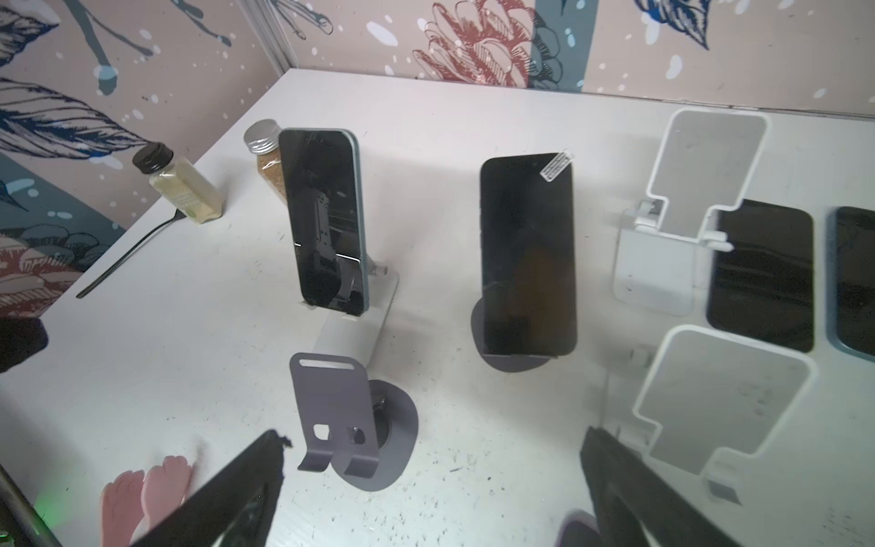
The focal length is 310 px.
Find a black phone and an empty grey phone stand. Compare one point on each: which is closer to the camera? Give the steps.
Black phone: at (527, 255), depth: about 24.0 cm
Empty grey phone stand: at (341, 416), depth: about 21.5 cm
Comparison: 21.5 < 24.0
Closer to the camera: empty grey phone stand
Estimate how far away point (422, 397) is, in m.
0.291
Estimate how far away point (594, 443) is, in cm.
8.7
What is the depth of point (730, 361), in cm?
16.6
